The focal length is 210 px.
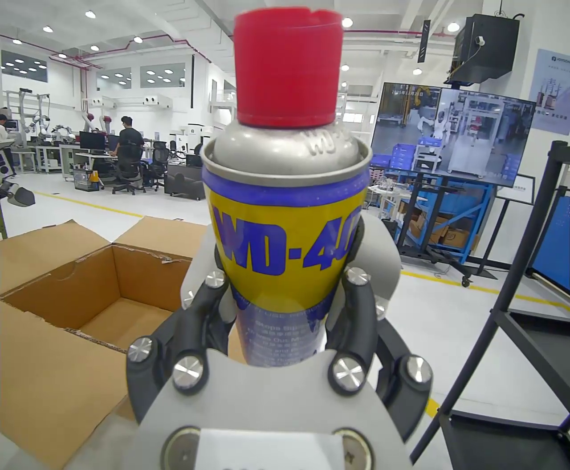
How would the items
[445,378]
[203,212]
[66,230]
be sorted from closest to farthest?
[66,230], [445,378], [203,212]

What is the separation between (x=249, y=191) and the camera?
6.5cm

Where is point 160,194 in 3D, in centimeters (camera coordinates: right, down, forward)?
(-237.2, -70.9, 436.9)

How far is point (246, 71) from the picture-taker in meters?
0.06

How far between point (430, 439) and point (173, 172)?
4.65 meters

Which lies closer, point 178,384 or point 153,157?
point 178,384

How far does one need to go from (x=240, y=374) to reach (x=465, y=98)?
9.545ft

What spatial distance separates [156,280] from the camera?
1.617 feet

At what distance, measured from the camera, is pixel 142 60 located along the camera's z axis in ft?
17.00

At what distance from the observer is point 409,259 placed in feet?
8.41

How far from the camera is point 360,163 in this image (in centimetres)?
6.8

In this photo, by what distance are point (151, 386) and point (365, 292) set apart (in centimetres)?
7.8

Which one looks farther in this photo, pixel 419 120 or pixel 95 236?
pixel 419 120

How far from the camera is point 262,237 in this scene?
72mm

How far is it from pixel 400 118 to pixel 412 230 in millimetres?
1408

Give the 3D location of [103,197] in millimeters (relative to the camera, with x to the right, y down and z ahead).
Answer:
(-2926, -540, 3569)

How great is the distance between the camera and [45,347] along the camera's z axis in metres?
0.23
